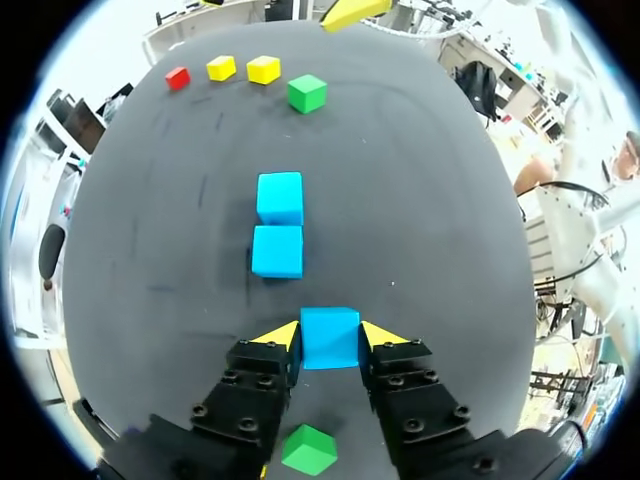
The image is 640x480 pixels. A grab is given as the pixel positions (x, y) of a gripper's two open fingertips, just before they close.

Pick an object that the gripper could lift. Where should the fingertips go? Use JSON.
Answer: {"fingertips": [[283, 93], [313, 115]]}

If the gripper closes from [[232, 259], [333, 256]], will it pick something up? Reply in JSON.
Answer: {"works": true}

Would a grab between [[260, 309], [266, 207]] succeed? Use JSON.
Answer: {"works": true}

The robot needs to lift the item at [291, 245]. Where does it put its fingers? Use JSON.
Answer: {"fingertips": [[246, 256], [318, 257]]}

